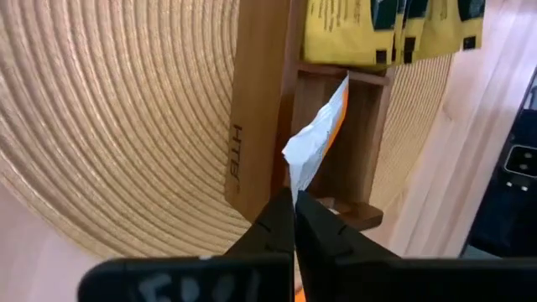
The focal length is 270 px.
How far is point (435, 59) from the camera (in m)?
0.265
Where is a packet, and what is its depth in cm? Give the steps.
Location: (349, 24)
Opposite edges: (304, 32), (393, 32)
Apparent size = 393 - 304 = 89 px
Actual size: about 3.6 cm
Depth = focal length * actual size / apparent size = 270 * 3.6 / 89 = 10.9 cm
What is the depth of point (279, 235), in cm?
6.8
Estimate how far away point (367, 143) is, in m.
0.167
